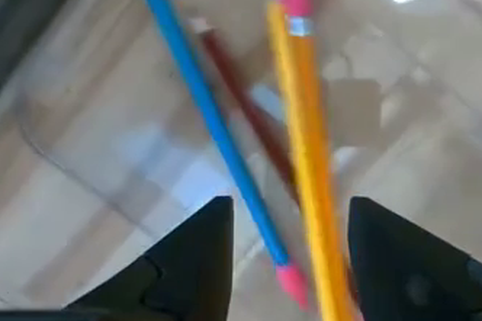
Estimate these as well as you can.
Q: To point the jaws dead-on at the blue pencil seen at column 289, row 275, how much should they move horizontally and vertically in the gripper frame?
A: right: 0.2 inches, down: 3.5 inches
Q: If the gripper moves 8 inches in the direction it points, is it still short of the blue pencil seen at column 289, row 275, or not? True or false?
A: false
